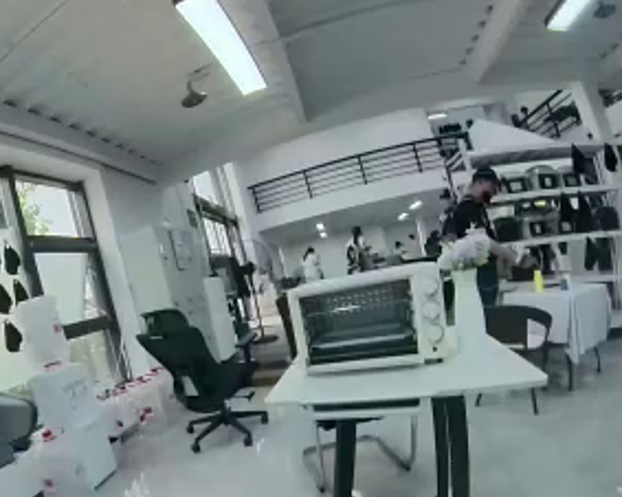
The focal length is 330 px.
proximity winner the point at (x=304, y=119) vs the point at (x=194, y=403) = the point at (x=194, y=403)
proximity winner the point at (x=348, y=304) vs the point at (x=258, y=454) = the point at (x=348, y=304)
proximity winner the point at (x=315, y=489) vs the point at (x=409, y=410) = the point at (x=409, y=410)
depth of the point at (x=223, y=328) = 3.5 meters
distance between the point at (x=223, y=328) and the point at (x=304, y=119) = 2.4 meters
